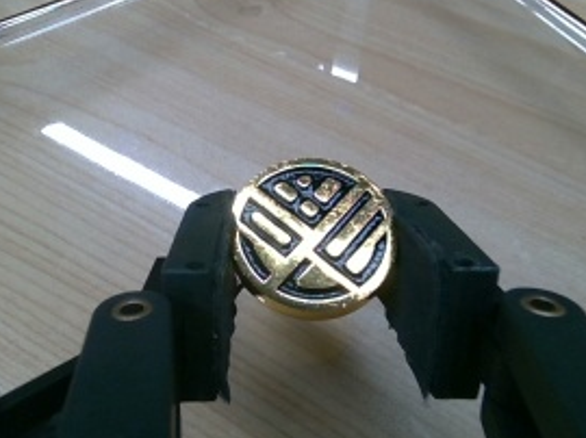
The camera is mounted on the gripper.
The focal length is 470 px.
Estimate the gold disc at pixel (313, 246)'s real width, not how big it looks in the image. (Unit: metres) 0.028 metres
